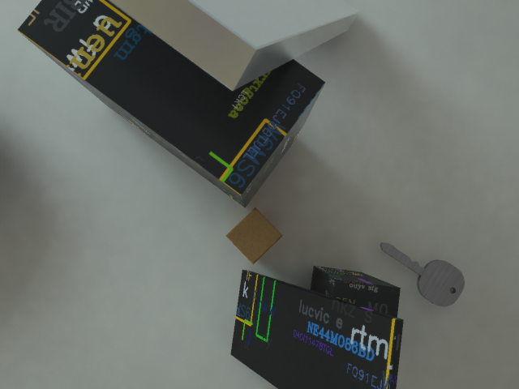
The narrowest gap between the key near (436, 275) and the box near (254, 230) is 6.7 centimeters.
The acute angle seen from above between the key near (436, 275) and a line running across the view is 34°.
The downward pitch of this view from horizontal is 86°.
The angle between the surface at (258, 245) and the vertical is 90°.
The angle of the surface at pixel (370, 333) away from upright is 29°.
